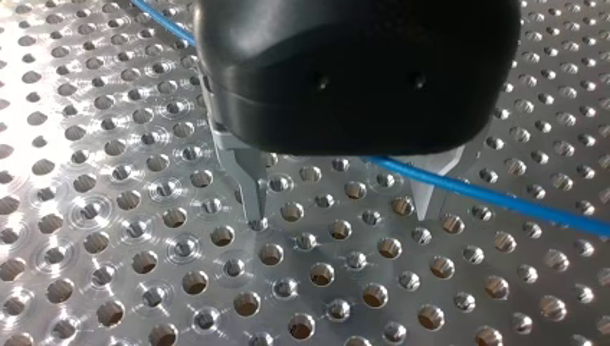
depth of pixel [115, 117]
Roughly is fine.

I'd estimate 20 cm.

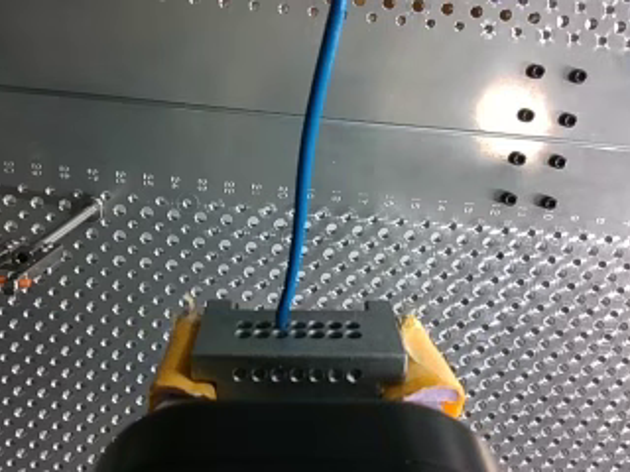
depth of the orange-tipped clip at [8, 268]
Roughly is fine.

I'd estimate 31 cm.

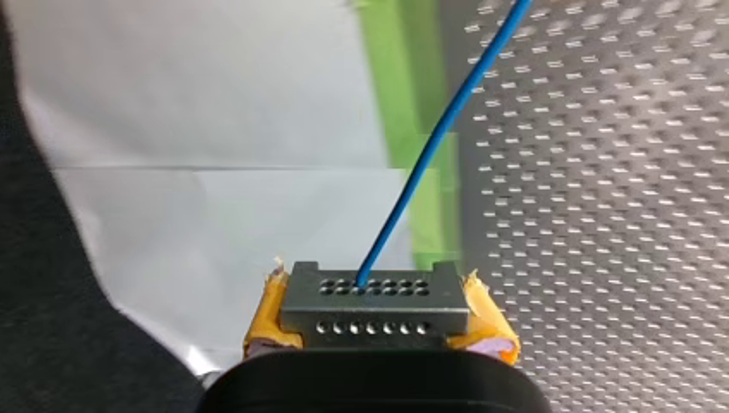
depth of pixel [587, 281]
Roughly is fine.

I'd estimate 42 cm.

